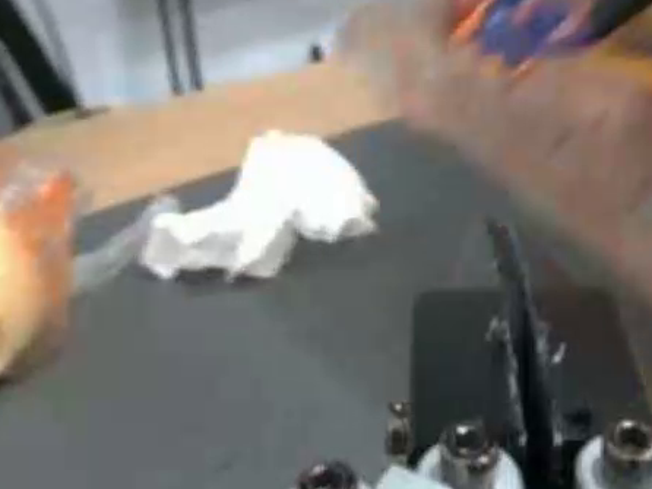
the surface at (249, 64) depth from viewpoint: 3.09m
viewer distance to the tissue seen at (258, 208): 0.35m
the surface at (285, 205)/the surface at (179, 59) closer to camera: the surface at (285, 205)
